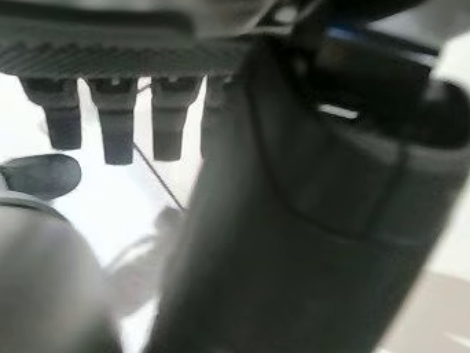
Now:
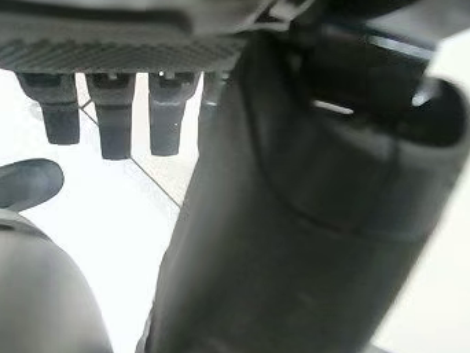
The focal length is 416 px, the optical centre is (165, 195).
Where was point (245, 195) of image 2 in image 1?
on the gripper
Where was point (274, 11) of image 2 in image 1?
on the gripper
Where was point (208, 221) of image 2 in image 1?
on the gripper
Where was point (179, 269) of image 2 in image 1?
on the gripper
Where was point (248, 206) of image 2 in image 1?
on the gripper
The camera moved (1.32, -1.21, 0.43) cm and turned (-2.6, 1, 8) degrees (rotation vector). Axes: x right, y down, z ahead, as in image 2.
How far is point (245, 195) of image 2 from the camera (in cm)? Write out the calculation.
Match in image 1: it moves with the camera, so can't triangulate
Estimated depth ~ 4.6 cm
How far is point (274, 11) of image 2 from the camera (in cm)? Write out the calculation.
Match in image 1: it moves with the camera, so can't triangulate
Estimated depth ~ 5.0 cm
